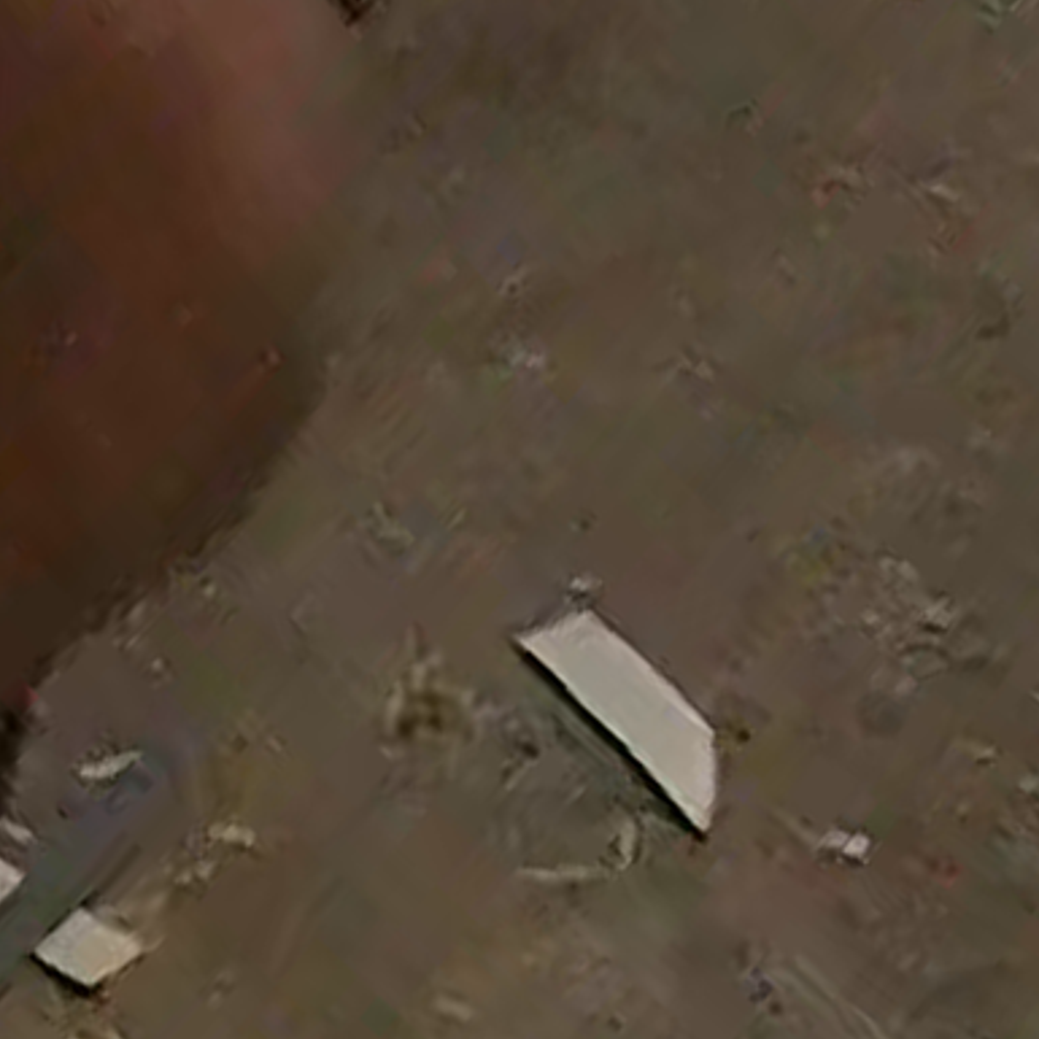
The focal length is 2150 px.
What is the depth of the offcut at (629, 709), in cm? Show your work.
Edge pixels: (521, 632), (710, 828)
Actual span ≈ 8.5 cm
Apparent span = √((710 − 521)² + (828 − 632)²) = 272 px
Distance from the camera = focal length × actual span / apparent span = 2150 × 8.5 / 272 = 67.2 cm
